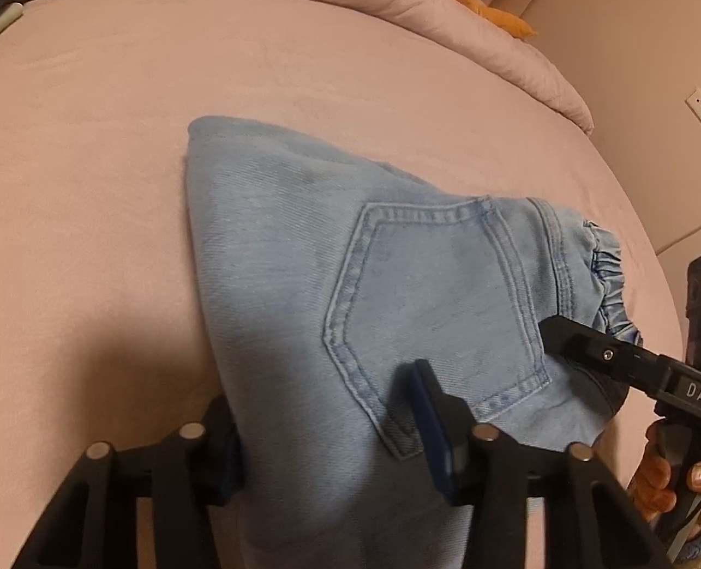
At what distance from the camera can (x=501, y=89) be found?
0.431 m

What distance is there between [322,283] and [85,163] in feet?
0.432

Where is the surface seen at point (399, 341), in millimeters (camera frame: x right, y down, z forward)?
(18, 21, 121)

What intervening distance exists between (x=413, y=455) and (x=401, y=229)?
0.289ft

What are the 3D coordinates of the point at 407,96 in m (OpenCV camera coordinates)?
(0.051, -0.169, 0.268)

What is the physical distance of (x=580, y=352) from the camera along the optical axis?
13.1 centimetres

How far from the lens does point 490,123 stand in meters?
0.325

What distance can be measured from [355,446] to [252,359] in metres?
0.043

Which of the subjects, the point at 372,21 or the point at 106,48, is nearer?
the point at 106,48

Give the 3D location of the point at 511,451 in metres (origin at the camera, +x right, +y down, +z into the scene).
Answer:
(0.041, 0.042, 0.070)

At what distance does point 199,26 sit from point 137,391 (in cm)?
28.8

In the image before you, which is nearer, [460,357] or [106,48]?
[460,357]

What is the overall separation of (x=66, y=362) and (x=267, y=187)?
0.324 feet

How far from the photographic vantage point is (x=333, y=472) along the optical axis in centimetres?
9.4

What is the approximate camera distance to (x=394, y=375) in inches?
4.52

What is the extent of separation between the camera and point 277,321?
4.06 inches

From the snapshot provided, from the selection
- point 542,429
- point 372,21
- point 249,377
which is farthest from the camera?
point 372,21

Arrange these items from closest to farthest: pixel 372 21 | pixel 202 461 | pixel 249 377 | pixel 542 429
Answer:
pixel 202 461, pixel 249 377, pixel 542 429, pixel 372 21

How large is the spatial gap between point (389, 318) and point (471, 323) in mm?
39

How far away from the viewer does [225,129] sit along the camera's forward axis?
12.6 cm

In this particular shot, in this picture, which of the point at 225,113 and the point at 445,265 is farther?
the point at 225,113

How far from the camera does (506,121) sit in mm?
358

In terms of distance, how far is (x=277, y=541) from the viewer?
3.26 inches
